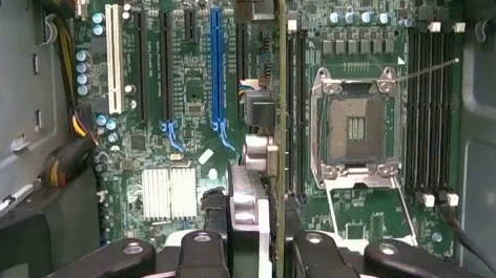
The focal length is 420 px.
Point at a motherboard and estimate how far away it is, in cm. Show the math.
Pixel: (178, 78)
Edges: (77, 80), (459, 93)
Span in pixels = sqrt((459 - 77)^2 + (93 - 80)^2) = 382 px
Physical span ≈ 31.8 cm
Depth = focal length * physical span / span in pixels = 420 * 31.8 / 382 = 35.0 cm
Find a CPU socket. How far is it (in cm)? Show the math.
Pixel: (355, 113)
Edges: (355, 80), (355, 185)
Span in pixels = 185 - 80 = 105 px
Physical span ≈ 8.7 cm
Depth = focal length * physical span / span in pixels = 420 * 8.7 / 105 = 34.8 cm
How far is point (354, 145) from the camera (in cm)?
34.7
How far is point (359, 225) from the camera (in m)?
0.356
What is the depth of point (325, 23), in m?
0.340
